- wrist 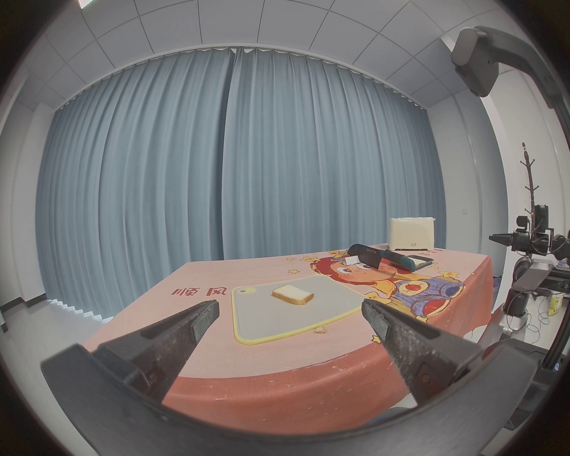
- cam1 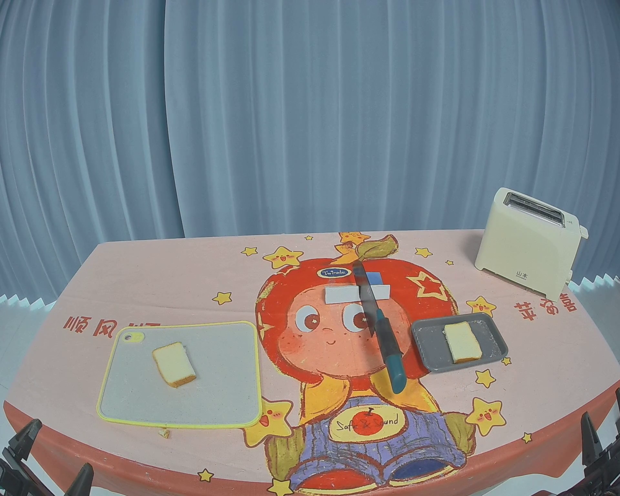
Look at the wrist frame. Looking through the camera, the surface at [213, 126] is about 105 cm away.
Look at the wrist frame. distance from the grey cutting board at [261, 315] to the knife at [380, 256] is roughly 39 cm
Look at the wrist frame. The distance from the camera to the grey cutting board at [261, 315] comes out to 25 cm.
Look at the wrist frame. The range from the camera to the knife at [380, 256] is 44 cm.
